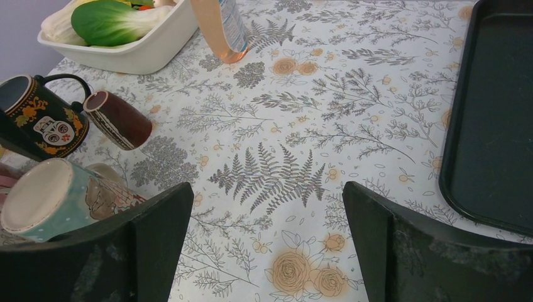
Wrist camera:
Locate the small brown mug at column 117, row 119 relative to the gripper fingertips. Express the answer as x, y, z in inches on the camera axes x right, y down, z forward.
(-8.9, -2.8, 9.9)
